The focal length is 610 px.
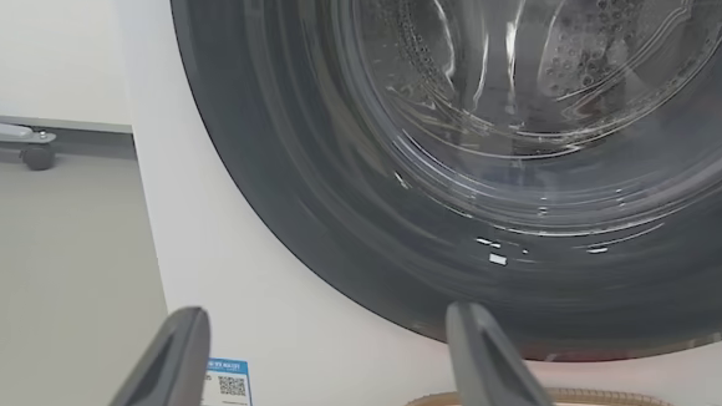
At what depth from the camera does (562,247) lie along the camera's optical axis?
411mm

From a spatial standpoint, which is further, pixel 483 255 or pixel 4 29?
pixel 4 29

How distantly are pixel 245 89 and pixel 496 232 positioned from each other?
0.191 meters

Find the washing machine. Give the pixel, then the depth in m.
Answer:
[319,389], 0.530 m

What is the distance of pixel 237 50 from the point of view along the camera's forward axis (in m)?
0.360

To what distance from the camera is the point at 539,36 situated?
1.336 feet

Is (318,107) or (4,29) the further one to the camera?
(4,29)

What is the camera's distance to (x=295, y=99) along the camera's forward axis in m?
0.387

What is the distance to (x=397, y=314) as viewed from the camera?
43.7 centimetres

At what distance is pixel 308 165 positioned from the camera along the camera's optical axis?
1.307ft

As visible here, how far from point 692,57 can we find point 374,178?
0.695 ft

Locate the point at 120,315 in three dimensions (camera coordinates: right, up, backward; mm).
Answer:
(-300, -142, -741)

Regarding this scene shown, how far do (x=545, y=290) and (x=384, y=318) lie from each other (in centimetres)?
11.2

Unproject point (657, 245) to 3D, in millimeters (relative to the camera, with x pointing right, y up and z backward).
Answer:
(187, -28, -398)

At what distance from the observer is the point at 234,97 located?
37.4 centimetres

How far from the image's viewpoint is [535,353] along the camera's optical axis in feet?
1.440

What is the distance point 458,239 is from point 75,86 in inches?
29.27
